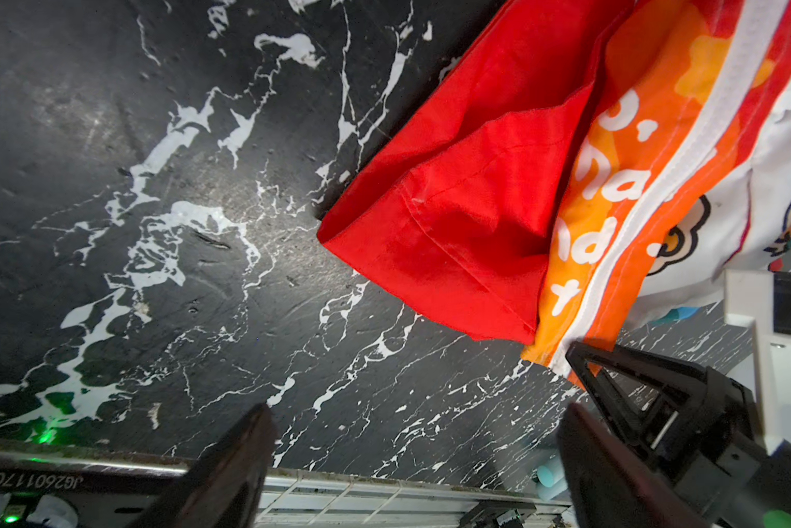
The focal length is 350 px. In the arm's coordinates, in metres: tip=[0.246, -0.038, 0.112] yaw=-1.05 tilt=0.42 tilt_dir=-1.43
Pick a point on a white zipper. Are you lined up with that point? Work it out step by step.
White zipper: at (729, 88)
Spot straight below the gripper: (348, 235)
Gap right in the picture ≈ 0.140 m
Gap up in the picture ≈ 0.061 m
Picture right, in the arm's axes = (cos(yaw), sin(yaw)) = (cos(-1.05), sin(-1.05)) = (0.498, -0.867)
Picture up, in the arm's axes = (-sin(yaw), cos(yaw)) = (0.867, 0.498)
Move = gap right · picture right + gap up · picture up = 0.140 · (0.498, -0.867) + 0.061 · (0.867, 0.498) = (0.123, -0.091) m
Target = tip + move = (0.246, -0.038) + (0.123, -0.091) = (0.369, -0.129) m
Length of the move = √(0.123² + (-0.091)²) = 0.153 m
Lined up (within 0.02 m)? 0.153 ≥ 0.02, so no
